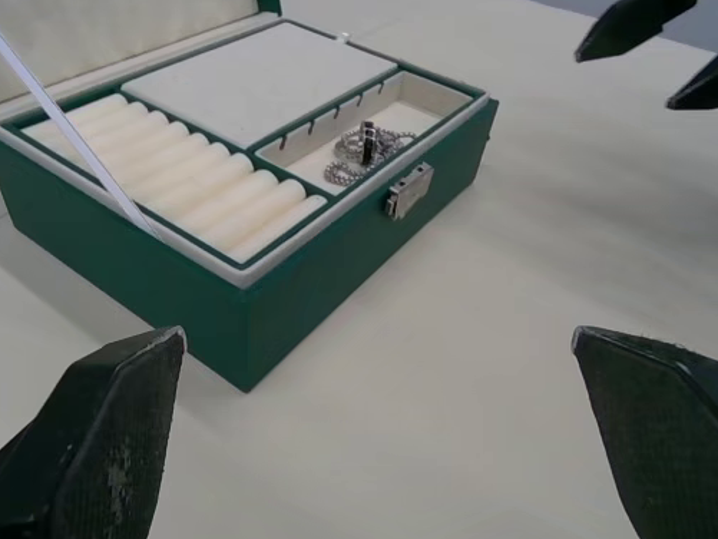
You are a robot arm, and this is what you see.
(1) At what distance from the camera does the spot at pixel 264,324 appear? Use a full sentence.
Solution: The distance between the lens and the spot at pixel 264,324 is 8.3 inches.
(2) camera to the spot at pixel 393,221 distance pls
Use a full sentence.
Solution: Relative to the camera, the spot at pixel 393,221 sits at a depth of 11.2 inches.
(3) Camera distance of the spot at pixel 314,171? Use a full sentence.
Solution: The depth of the spot at pixel 314,171 is 11.8 inches.
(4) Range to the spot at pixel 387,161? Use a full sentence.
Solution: The photo places the spot at pixel 387,161 at a depth of 10.4 inches.
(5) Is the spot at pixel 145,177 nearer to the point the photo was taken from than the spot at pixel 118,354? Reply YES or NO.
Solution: NO
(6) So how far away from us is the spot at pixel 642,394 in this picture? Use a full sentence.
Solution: The distance between the lens and the spot at pixel 642,394 is 3.2 inches.
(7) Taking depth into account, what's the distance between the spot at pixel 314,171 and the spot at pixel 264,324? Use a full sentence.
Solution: The distance of the spot at pixel 314,171 from the spot at pixel 264,324 is about 4.5 inches.
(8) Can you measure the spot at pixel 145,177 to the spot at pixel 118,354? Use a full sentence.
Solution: The distance of the spot at pixel 145,177 from the spot at pixel 118,354 is about 7.3 inches.
